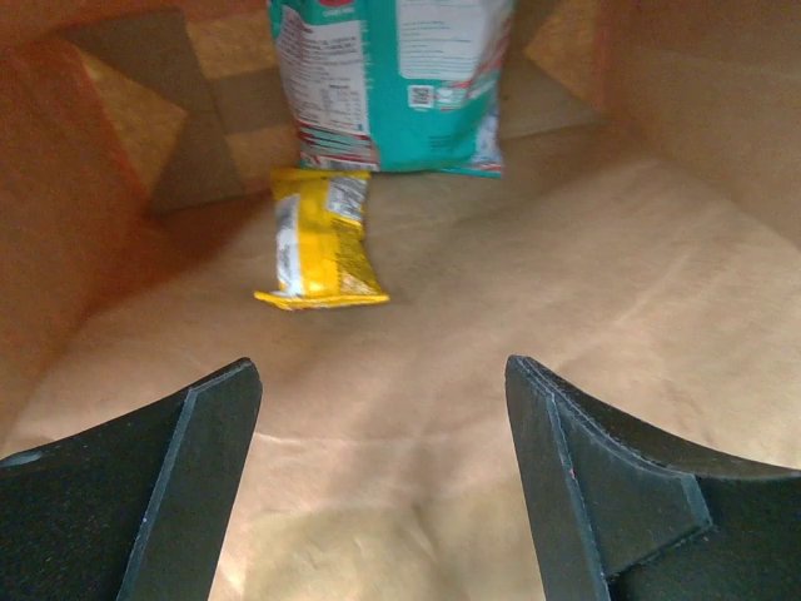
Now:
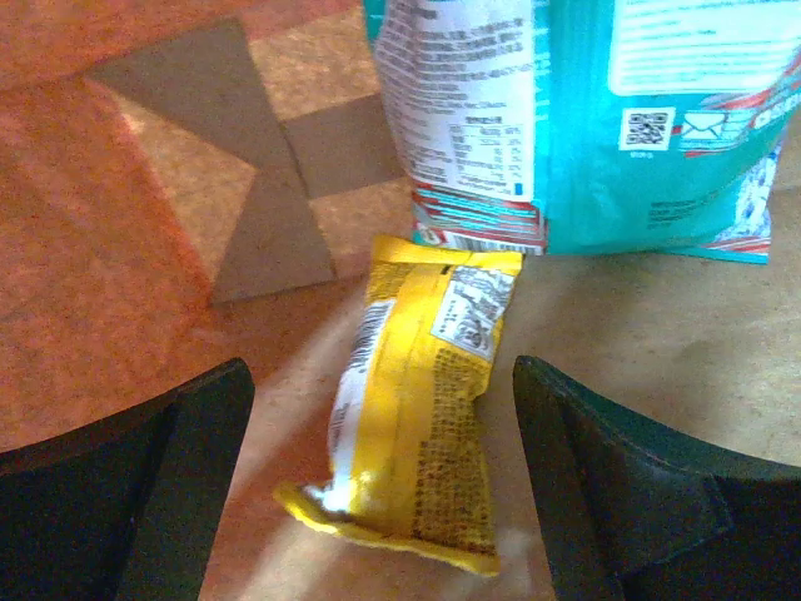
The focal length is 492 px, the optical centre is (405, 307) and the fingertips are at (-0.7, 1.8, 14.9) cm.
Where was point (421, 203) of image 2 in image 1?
[303, 138]
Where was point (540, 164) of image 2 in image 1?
[370, 113]
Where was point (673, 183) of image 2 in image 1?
[437, 125]
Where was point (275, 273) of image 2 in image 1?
[199, 189]
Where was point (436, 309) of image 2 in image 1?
[325, 196]
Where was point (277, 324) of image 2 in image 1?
[203, 223]
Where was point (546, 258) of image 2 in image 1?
[381, 176]
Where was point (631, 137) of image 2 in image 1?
[413, 100]
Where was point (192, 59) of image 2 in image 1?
[143, 32]
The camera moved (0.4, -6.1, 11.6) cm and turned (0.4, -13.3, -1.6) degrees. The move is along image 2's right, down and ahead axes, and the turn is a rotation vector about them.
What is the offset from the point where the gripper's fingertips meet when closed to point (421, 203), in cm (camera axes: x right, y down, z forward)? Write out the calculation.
Match in image 1: (303, 138)
Lens distortion: small
Without the rotation = (303, 138) rotated by (-0.4, 13.3, 1.6) degrees = (423, 144)
Shift in y = 144 - 203 = -59 px
Pixels from centre = 144 - 307 = -163 px
Depth = (focal length * move down - pixels from centre * move ahead) / shift = (492 * (-6.1) - (-163) * 11.6) / (-59) = (-3001.2 - (-1890.8)) / (-59) = -1110.4 / (-59) = 18.8 cm
Right of the camera = (x - centre x) * depth / focal length = (421 - 405) * 18.8 / 492 = 0.6 cm
Down from the camera = (y - centre y) * depth / focal length = (203 - 307) * 18.8 / 492 = -4.0 cm
Offset = (right, down, depth) - fingertips = (0.6, -4.0, 18.8) - (-0.7, 1.8, 14.9) = (1.3, -5.8, 3.9) cm
If I closed now, would that point be between the fingertips? no
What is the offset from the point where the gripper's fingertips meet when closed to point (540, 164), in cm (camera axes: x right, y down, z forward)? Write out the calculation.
Match in image 1: (370, 113)
Lens distortion: small
Without the rotation = (370, 113) rotated by (-0.4, 13.3, 1.6) degrees = (490, 115)
Shift in x = 490 - 540 = -50 px
Pixels from centre = 490 - 405 = 85 px
Depth = (focal length * move right - pixels from centre * move ahead) / shift = (492 * 0.4 - 85 * 11.6) / (-50) = (196.8 - 986) / (-50) = -789.2 / (-50) = 15.8 cm
Right of the camera = (x - centre x) * depth / focal length = (540 - 405) * 15.8 / 492 = 4.3 cm
Down from the camera = (y - centre y) * depth / focal length = (164 - 307) * 15.8 / 492 = -4.6 cm
Offset = (right, down, depth) - fingertips = (4.3, -4.6, 15.8) - (-0.7, 1.8, 14.9) = (5.0, -6.4, 0.9) cm
If I closed now, would that point be between the fingertips? no
